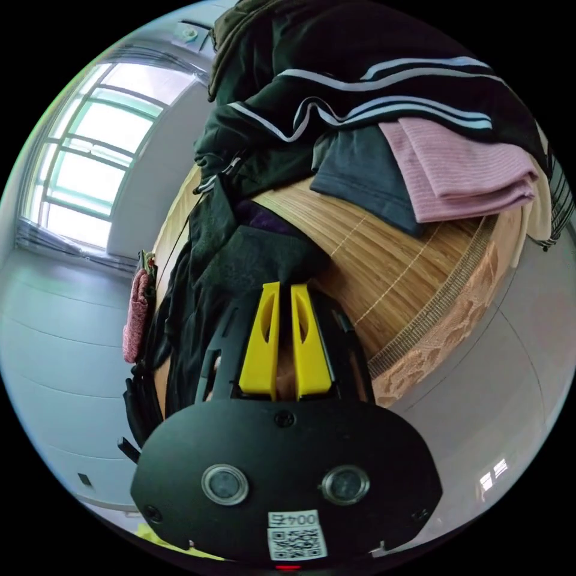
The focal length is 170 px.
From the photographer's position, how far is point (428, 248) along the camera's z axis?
0.348 feet

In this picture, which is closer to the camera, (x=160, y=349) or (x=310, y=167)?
(x=310, y=167)

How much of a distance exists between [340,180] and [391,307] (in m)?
0.141

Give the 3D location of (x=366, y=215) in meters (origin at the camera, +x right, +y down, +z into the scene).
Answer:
(0.077, -0.078, 0.147)

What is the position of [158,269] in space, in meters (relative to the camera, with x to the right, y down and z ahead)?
(-0.760, -0.143, 0.793)

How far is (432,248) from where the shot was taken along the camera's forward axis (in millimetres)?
104

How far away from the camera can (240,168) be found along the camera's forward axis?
301mm

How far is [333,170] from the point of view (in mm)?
160

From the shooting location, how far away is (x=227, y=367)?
0.066m

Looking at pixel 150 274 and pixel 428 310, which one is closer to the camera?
pixel 428 310

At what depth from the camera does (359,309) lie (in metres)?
0.137

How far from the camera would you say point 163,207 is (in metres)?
1.469

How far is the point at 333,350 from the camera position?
7.3 centimetres

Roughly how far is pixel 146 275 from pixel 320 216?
0.995 m

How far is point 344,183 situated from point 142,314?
94.8 centimetres

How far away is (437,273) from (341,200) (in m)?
0.127

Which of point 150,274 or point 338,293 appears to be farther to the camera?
point 150,274

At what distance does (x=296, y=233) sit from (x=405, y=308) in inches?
5.43

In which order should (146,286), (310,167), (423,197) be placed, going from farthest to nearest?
(146,286) > (310,167) > (423,197)

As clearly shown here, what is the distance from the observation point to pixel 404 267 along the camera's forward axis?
0.118m

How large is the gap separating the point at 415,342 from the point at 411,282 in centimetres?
4.7

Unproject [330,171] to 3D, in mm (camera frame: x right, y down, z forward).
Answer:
(48, -143, 163)

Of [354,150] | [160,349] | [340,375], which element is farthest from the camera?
[160,349]
